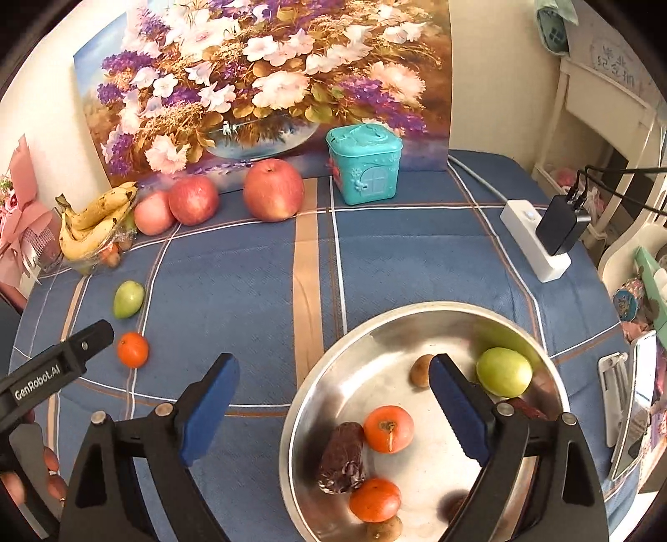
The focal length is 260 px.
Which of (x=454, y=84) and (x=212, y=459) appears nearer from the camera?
(x=212, y=459)

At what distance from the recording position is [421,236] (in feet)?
0.90

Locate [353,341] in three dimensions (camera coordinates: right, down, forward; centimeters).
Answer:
(1.5, 4.1, 18.7)

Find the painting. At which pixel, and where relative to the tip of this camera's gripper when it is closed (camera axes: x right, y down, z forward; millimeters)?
(266, 75), offset (-88, -314, 114)

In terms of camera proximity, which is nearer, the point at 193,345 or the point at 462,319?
the point at 462,319

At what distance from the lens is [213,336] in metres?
0.23

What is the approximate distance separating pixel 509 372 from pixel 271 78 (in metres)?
0.41

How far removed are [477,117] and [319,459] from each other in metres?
0.55

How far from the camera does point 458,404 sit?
7.8cm

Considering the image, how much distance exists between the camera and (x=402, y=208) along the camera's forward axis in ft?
1.00

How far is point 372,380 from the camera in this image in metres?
0.20

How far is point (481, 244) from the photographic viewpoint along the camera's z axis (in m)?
0.27

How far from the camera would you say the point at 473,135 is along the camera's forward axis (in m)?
0.37

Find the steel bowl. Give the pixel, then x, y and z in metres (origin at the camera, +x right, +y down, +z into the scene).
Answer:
(333, 358), at (0.001, 0.052, 0.182)

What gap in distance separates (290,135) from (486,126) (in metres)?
0.36

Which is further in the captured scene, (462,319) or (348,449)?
(462,319)

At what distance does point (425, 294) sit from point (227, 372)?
190mm

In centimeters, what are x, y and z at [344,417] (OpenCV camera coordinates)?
(0.9, 10.3, 18.4)

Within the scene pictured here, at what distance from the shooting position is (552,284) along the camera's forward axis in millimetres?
226

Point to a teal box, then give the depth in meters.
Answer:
[364, 164], 0.268 meters
